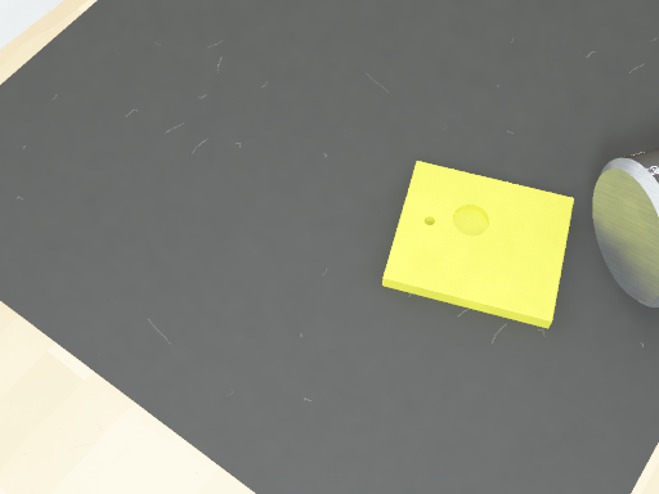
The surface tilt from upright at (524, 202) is 90 deg.
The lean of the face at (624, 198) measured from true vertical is 0 deg.
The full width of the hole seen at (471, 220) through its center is 2 centimetres.
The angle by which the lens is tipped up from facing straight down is 28 deg.
